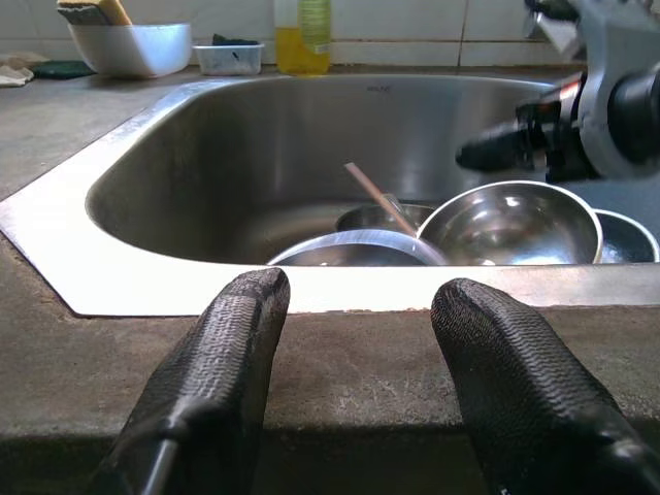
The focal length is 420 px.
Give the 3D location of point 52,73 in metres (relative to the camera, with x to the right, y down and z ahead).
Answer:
(-0.331, -0.206, 0.494)

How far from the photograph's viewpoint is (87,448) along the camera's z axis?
8.8 centimetres

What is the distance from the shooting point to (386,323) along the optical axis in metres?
0.117

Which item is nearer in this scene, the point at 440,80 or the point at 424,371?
the point at 424,371

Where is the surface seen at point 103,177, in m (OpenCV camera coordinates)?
(-0.121, -0.037, 0.220)

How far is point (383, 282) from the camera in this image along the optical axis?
5.28 inches

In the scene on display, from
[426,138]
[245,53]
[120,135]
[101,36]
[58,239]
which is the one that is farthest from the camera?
[426,138]

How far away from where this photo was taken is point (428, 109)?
55.1cm

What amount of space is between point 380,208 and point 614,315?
1.443ft

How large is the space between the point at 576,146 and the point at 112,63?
0.475m

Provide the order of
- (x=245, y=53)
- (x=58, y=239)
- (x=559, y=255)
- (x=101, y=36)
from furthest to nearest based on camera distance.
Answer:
1. (x=245, y=53)
2. (x=101, y=36)
3. (x=559, y=255)
4. (x=58, y=239)

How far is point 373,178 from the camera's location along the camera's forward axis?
23.17 inches

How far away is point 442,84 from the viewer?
54.1cm

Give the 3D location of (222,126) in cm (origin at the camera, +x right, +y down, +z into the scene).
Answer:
(-11.9, -13.1, 45.2)

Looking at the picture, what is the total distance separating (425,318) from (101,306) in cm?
9.4

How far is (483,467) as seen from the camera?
0.081 metres

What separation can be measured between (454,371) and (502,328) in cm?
2.2

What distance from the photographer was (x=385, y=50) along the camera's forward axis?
58.0 centimetres

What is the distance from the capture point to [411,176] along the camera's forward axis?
58.3 cm

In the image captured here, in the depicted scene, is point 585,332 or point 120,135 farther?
point 120,135

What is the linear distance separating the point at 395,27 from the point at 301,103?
17.4 centimetres

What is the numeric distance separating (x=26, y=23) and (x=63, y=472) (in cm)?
66.5
